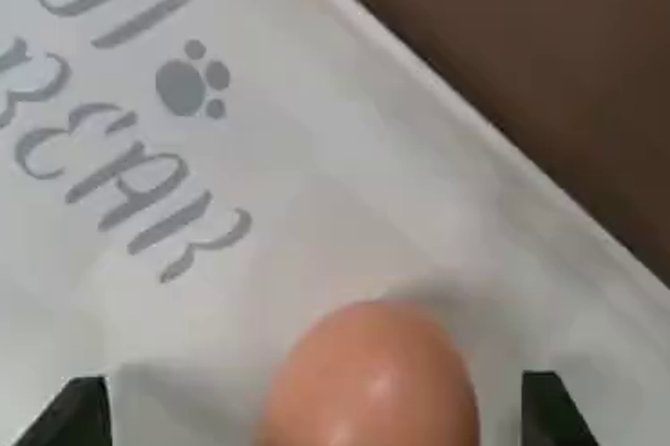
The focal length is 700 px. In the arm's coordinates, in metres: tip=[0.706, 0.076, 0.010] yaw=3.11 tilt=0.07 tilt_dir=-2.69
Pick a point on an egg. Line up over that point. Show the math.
Egg: at (366, 421)
Where the gripper would land: (322, 379)
Offset right in the image ≈ 0.008 m
Offset up in the image ≈ 0.006 m (measured in the arm's xy plane; from this camera angle, the point appears below the landing spot)
Image right, in the arm's axes = (cos(yaw), sin(yaw)) = (cos(3.11), sin(3.11)) = (-1.000, 0.032)
Image up, in the arm's axes = (-sin(yaw), cos(yaw)) = (-0.032, -1.000)
Move = offset right · image right + offset up · image up = 0.008 · (-1.000, 0.032) + 0.006 · (-0.032, -1.000) = (-0.008, -0.006) m
New position = tip + move = (0.706, 0.076) + (-0.008, -0.006) = (0.698, 0.070) m
Length of the move = √((-0.008)² + (-0.006)²) = 0.010 m
Lined up before moving (within 0.02 m)? 0.010 < 0.02, so yes
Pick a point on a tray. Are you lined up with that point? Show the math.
Tray: at (53, 238)
Where the gripper would land: (322, 379)
Offset right in the image ≈ -0.057 m
Offset up in the image ≈ 0.033 m
Image right, in the arm's axes = (cos(yaw), sin(yaw)) = (cos(3.11), sin(3.11)) = (-1.000, 0.032)
Image up, in the arm's axes = (-sin(yaw), cos(yaw)) = (-0.032, -1.000)
Move = offset right · image right + offset up · image up = -0.057 · (-1.000, 0.032) + 0.033 · (-0.032, -1.000) = (0.056, -0.035) m
New position = tip + move = (0.706, 0.076) + (0.056, -0.035) = (0.762, 0.041) m
Length of the move = √(0.056² + (-0.035)²) = 0.066 m
Lined up (within 0.02 m)? 0.066 ≥ 0.02, so no
